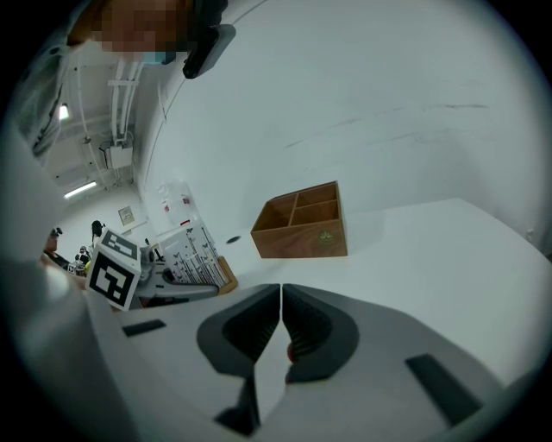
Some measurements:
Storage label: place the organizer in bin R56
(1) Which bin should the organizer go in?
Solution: Bin R56
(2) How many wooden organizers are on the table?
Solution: There is one wooden organizer on the table.
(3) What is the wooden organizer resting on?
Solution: The wooden organizer is resting on a white table.
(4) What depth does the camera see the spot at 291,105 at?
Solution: about 47.9 cm
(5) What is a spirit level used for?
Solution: A spirit level is used to check whether a surface is perfectly horizontal or vertical.
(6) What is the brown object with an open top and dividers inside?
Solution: It is a wooden box with compartments.
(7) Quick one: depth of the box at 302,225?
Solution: about 23.0 cm
